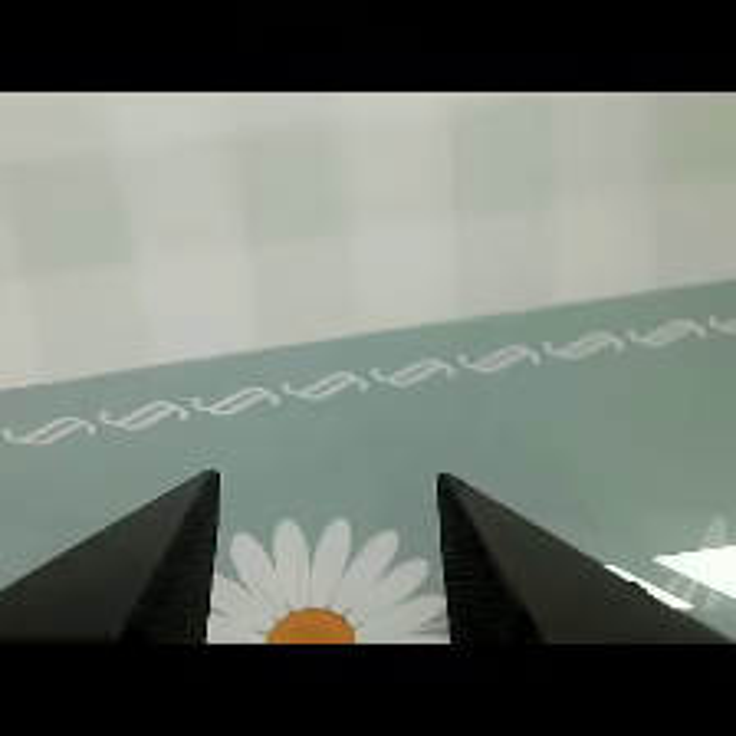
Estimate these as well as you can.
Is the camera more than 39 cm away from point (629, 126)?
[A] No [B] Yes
A
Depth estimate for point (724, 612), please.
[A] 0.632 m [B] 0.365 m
B
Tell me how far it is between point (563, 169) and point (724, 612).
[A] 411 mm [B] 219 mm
B
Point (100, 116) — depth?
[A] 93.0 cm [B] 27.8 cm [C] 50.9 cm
B
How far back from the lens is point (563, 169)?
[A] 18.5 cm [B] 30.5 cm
B
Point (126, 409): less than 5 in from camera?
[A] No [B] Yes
A
